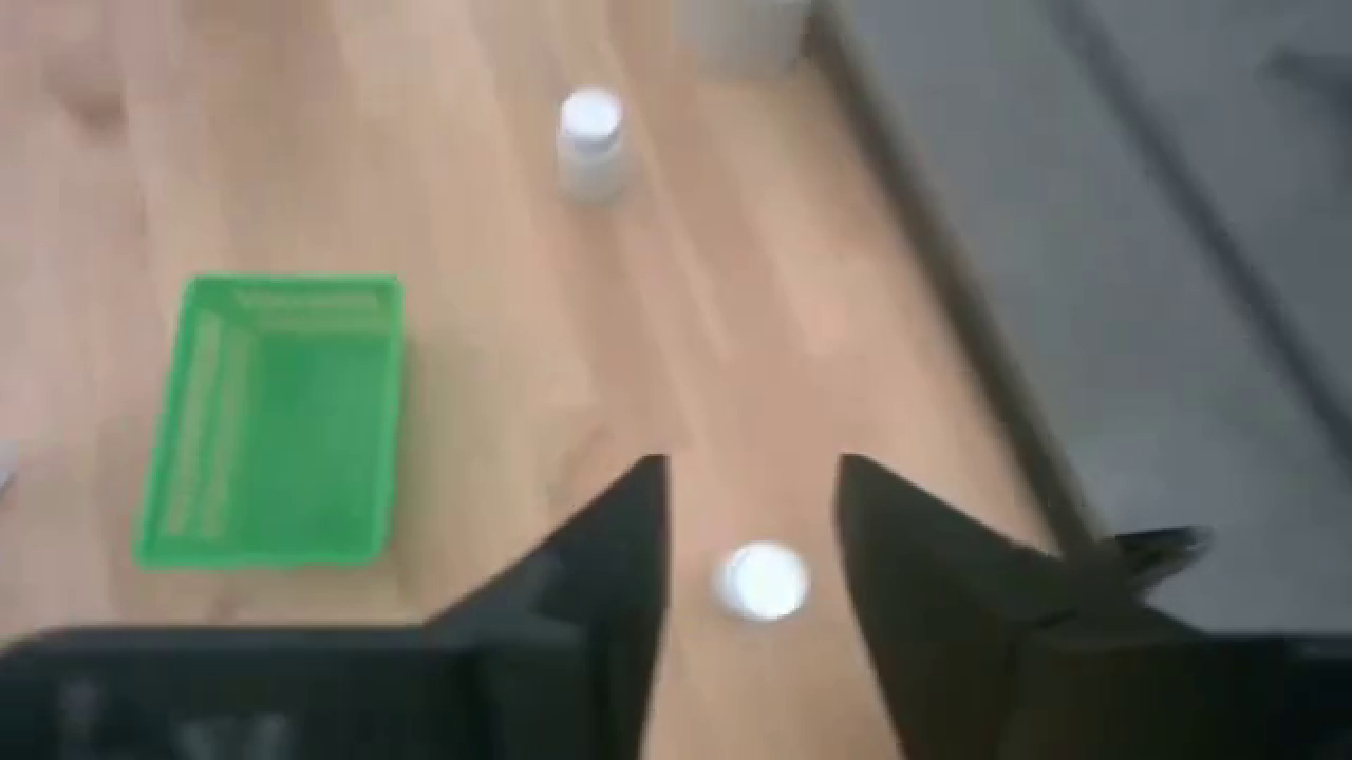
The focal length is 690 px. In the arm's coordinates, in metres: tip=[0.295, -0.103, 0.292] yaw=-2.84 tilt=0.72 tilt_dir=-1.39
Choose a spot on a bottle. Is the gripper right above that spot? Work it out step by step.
Bottle: at (588, 144)
Going straight down, the gripper lands at: (638, 593)
Offset right in the image ≈ -0.040 m
Offset up in the image ≈ 0.255 m
Image right, in the arm's axes = (cos(yaw), sin(yaw)) = (cos(-2.84), sin(-2.84)) = (-0.955, -0.297)
Image up, in the arm's axes = (-sin(yaw), cos(yaw)) = (0.297, -0.955)
Move = offset right × image right + offset up × image up = -0.040 × (-0.955, -0.297) + 0.255 × (0.297, -0.955) = (0.114, -0.232) m
Target = tip + move = (0.295, -0.103) + (0.114, -0.232) = (0.409, -0.335) m
Length of the move = √(0.114² + (-0.232)²) = 0.258 m
Lined up (within 0.02 m)? 0.258 ≥ 0.02, so no
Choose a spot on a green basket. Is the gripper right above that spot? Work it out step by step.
Green basket: at (269, 488)
Going straight down, the gripper lands at: (638, 593)
Offset right in the image ≈ -0.212 m
Offset up in the image ≈ 0.053 m
Image right, in the arm's axes = (cos(yaw), sin(yaw)) = (cos(-2.84), sin(-2.84)) = (-0.955, -0.297)
Image up, in the arm's axes = (-sin(yaw), cos(yaw)) = (0.297, -0.955)
Move = offset right × image right + offset up × image up = -0.212 × (-0.955, -0.297) + 0.053 × (0.297, -0.955) = (0.218, 0.012) m
Target = tip + move = (0.295, -0.103) + (0.218, 0.012) = (0.513, -0.091) m
Length of the move = √(0.218² + 0.012²) = 0.218 m
Lined up (within 0.02 m)? 0.218 ≥ 0.02, so no
